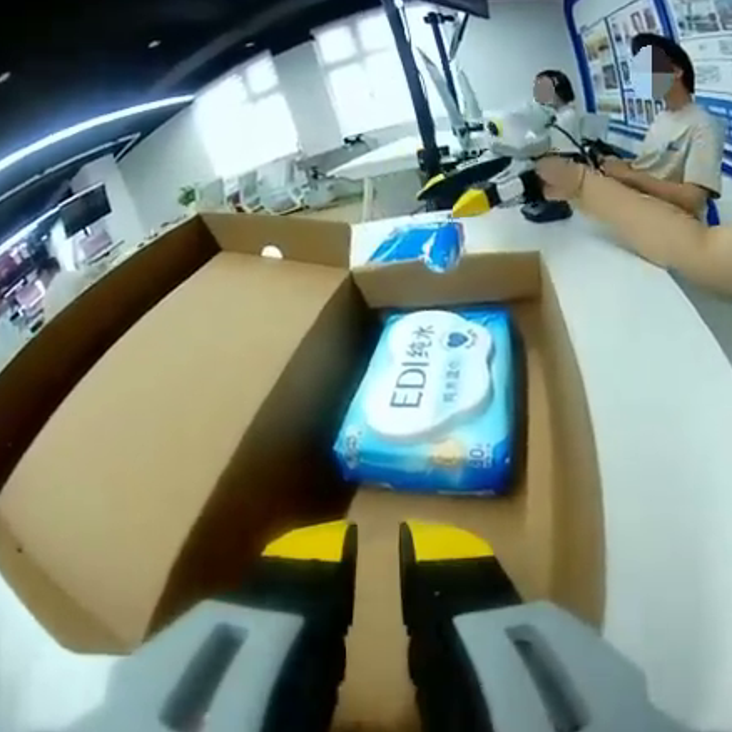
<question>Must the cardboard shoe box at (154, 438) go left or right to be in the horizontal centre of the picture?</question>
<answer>right</answer>
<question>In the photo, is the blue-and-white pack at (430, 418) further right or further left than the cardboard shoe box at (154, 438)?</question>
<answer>right</answer>
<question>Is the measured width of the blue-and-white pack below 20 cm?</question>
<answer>Yes</answer>
